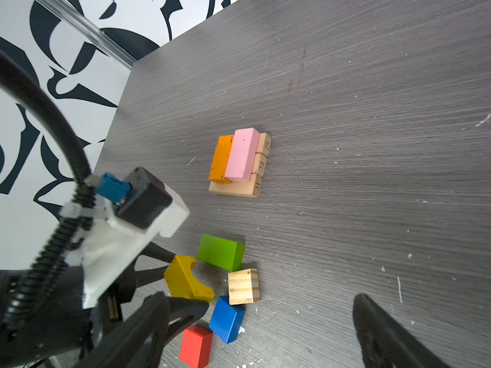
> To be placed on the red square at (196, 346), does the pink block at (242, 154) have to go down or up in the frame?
Down.
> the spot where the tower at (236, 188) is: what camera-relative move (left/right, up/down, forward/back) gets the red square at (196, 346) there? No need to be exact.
Right by 38 millimetres / up by 156 millimetres / forward by 35 millimetres.
